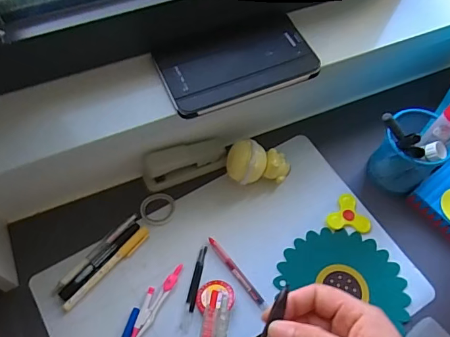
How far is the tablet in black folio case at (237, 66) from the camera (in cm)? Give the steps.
Endpoints: (165, 89), (307, 42)
True size ≈ 19.2 cm
Size in the image = √((307 - 165)² + (89 - 42)²) = 150 px
Focal length ≈ 420 px
Distance from the camera = focal length × true size / size in the image = 420 × 19.2 / 150 = 53.8 cm
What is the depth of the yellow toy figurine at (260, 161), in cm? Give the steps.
Endpoints: (225, 165), (290, 165)
True size ≈ 9.3 cm
Size in the image = 290 - 225 = 65 px
Distance from the camera = focal length × true size / size in the image = 420 × 9.3 / 65 = 60.1 cm
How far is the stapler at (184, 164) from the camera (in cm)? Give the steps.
Endpoints: (142, 174), (226, 153)
True size ≈ 12.5 cm
Size in the image = √((226 - 142)² + (174 - 153)²) = 87 px
Distance from the camera = focal length × true size / size in the image = 420 × 12.5 / 87 = 60.3 cm
